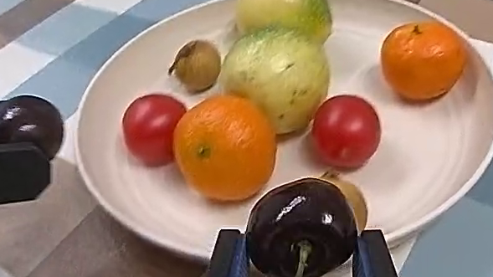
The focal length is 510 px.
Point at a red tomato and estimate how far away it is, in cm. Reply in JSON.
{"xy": [346, 125], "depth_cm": 21.7}
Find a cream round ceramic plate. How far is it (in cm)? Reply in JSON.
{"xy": [434, 151], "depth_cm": 23.5}
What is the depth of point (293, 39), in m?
0.230
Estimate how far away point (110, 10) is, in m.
0.392
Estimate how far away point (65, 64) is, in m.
0.331
